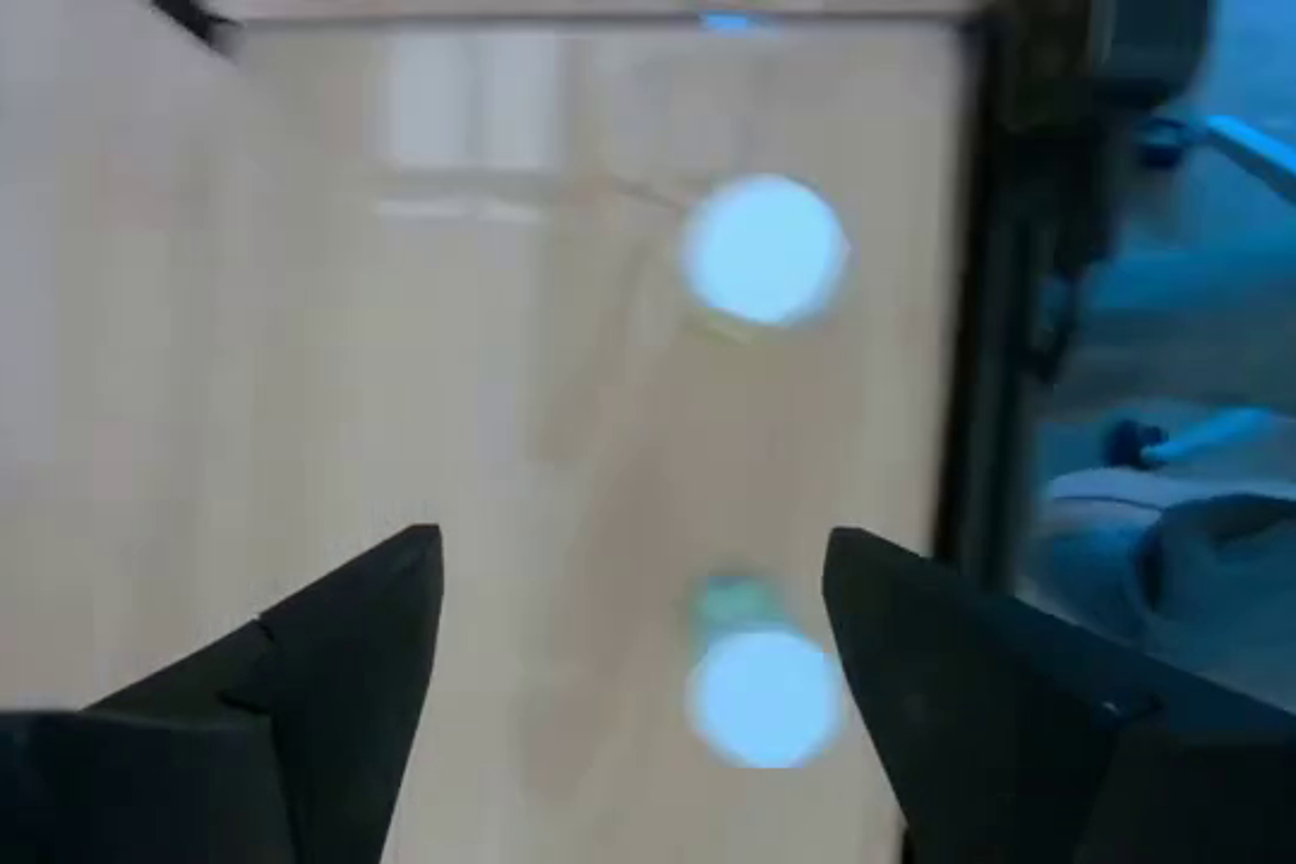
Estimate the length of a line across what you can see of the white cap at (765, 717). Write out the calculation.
Actual span ≈ 2.5 cm
Edges: (765, 632), (765, 766)
Apparent span = 766 - 632 = 134 px
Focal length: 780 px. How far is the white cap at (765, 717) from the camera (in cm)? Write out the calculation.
Distance = focal length · actual span / apparent span = 780 · 2.5 / 134 = 14.6 cm
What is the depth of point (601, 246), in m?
0.21
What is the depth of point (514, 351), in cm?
21.1
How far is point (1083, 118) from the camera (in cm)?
19.3
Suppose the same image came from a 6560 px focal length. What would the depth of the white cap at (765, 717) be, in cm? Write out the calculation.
Distance = focal length · actual span / apparent span = 6560 · 2.5 / 134 = 122.4 cm
